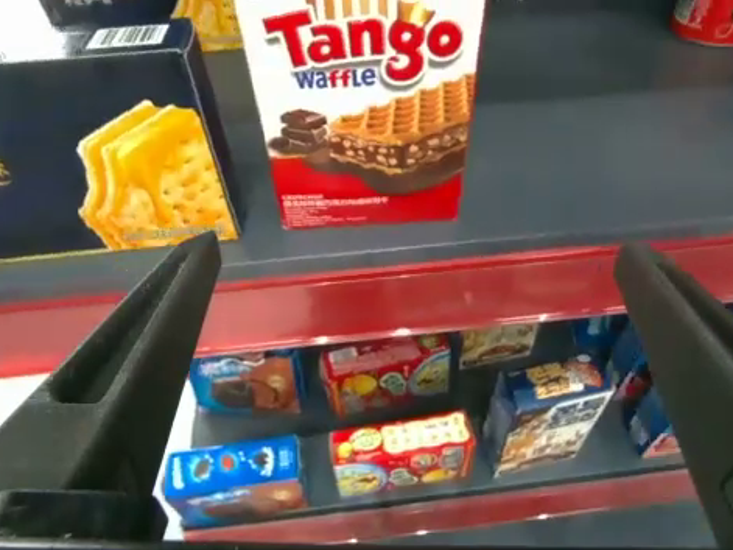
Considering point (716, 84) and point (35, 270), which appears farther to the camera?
point (716, 84)

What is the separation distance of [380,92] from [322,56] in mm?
29

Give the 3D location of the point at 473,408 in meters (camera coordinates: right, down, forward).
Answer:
(0.132, 0.163, 0.615)

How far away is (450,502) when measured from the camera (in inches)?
21.73

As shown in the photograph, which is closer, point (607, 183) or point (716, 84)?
point (607, 183)

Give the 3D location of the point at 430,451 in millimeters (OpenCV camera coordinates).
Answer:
(66, 181, 517)

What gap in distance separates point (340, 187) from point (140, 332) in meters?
0.173

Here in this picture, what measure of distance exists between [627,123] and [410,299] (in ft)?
0.681

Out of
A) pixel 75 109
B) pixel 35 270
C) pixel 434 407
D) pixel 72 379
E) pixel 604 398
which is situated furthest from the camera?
pixel 434 407

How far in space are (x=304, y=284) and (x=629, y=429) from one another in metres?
0.503

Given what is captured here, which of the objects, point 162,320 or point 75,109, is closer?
point 162,320

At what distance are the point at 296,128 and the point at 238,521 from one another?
1.543 ft

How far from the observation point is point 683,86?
37.5cm

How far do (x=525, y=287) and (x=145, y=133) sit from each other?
20.0 cm

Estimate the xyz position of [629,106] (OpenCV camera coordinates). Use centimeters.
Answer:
(18.7, -12.0, 35.8)

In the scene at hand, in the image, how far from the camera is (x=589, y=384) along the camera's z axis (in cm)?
48.1

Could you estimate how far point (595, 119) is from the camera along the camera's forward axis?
34.7cm

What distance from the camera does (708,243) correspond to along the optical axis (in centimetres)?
27.3

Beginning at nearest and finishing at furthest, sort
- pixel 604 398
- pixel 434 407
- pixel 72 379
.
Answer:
pixel 72 379
pixel 604 398
pixel 434 407

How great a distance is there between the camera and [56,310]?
252mm

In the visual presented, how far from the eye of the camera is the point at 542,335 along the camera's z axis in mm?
622

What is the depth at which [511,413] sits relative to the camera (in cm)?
48.1

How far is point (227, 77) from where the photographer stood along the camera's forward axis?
39.0 centimetres
